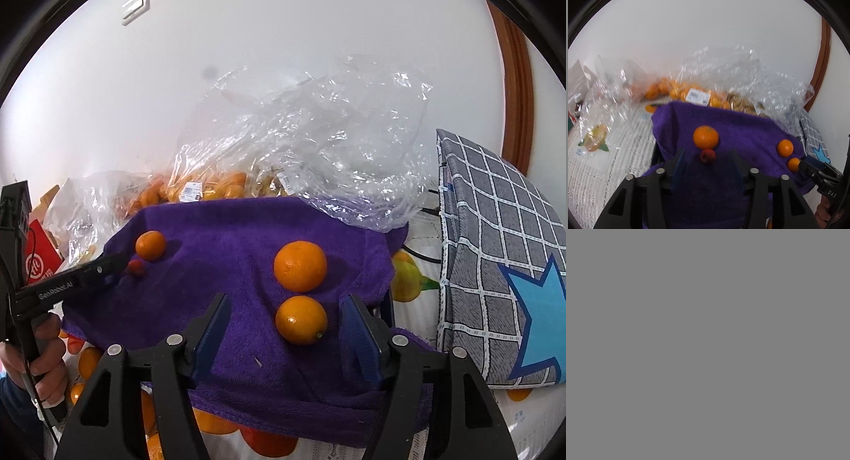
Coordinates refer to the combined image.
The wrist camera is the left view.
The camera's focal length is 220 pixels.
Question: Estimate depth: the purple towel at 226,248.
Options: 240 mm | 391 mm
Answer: 240 mm

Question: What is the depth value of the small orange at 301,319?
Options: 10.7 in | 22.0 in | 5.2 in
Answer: 5.2 in

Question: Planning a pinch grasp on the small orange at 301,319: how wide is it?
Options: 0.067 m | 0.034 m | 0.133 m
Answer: 0.034 m

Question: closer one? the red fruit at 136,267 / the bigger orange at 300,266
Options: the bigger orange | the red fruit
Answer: the bigger orange

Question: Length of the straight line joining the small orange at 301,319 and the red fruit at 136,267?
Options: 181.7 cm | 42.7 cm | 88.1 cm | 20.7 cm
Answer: 20.7 cm

